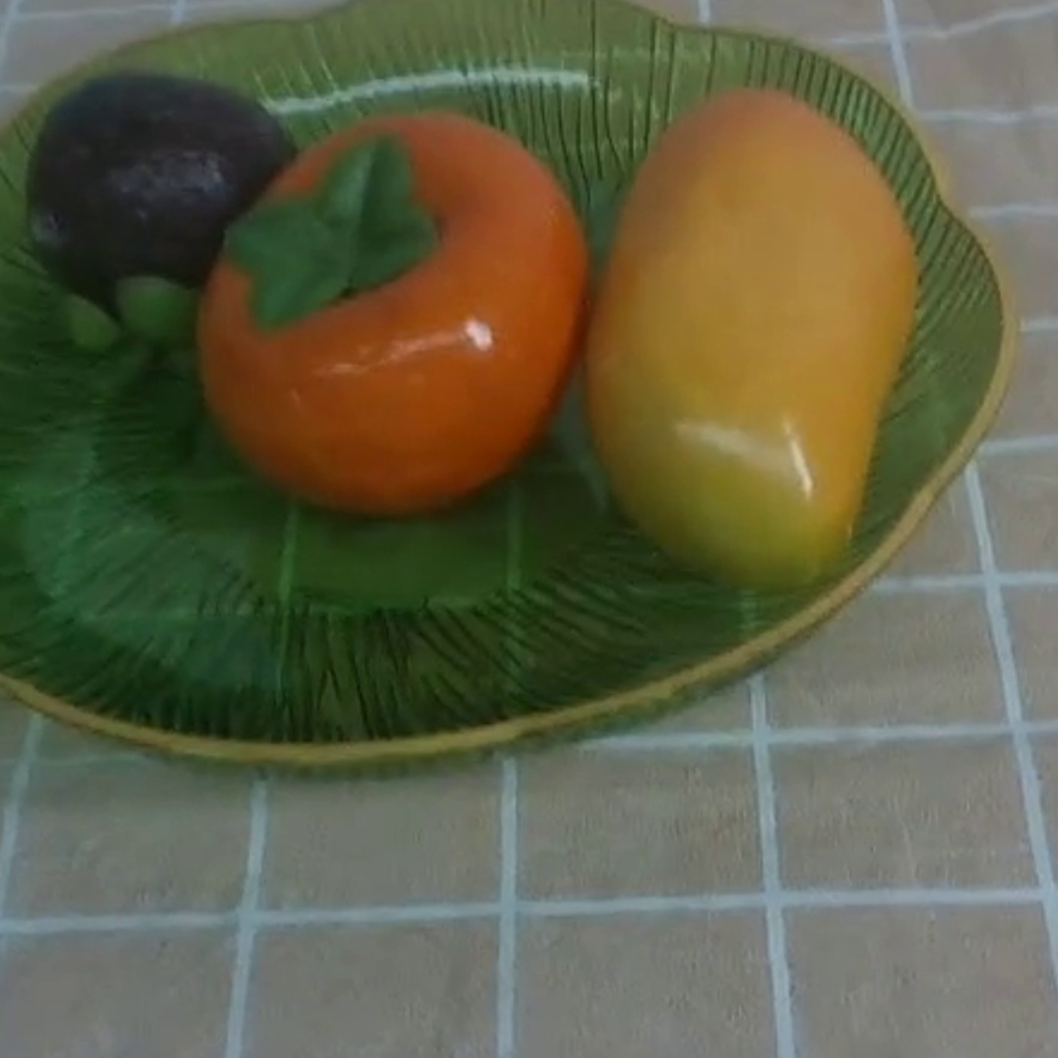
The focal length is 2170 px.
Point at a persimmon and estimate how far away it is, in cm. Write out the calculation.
Pixel: (389, 322)
Opposite edges: (314, 503), (479, 122)
Apparent span = sqrt((479 - 314)^2 + (503 - 122)^2) = 415 px
Physical span: about 8.3 cm
Distance from the camera = focal length * physical span / apparent span = 2170 * 8.3 / 415 = 43.4 cm
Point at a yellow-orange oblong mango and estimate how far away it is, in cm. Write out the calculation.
Pixel: (752, 322)
Opposite edges: (598, 292), (893, 378)
Apparent span = sqrt((893 - 598)^2 + (378 - 292)^2) = 307 px
Physical span: about 5.9 cm
Distance from the camera = focal length * physical span / apparent span = 2170 * 5.9 / 307 = 41.7 cm
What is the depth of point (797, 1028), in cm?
37.0
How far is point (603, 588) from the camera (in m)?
0.439
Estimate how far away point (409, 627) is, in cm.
44.0
